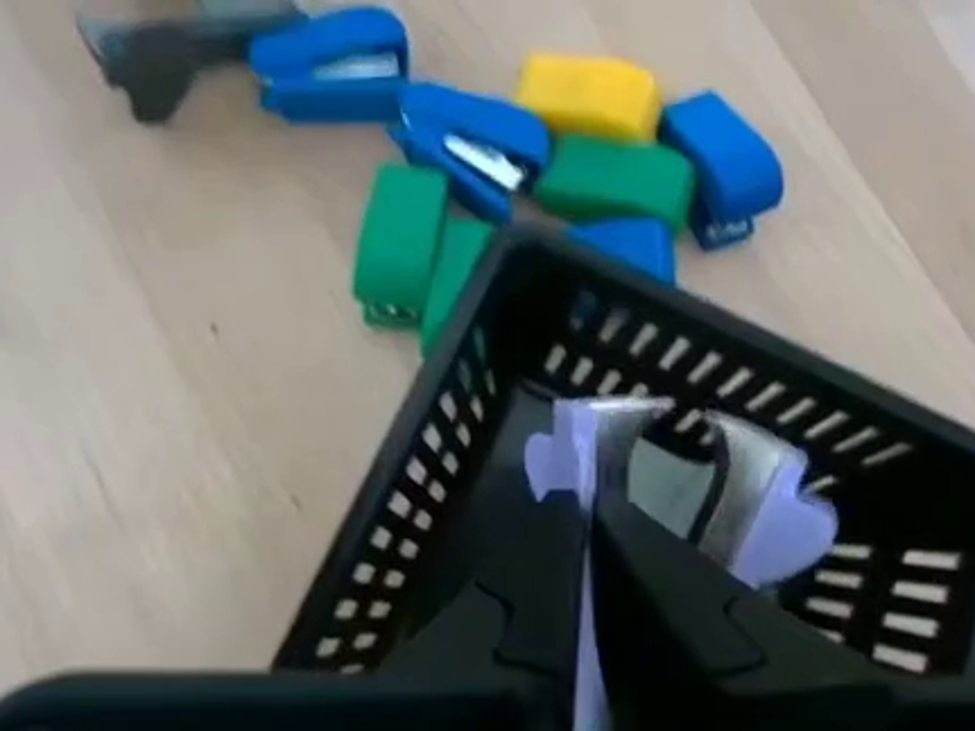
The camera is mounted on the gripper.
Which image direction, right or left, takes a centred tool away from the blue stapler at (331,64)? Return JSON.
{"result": "right"}
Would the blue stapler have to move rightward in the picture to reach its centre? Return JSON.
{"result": "yes"}
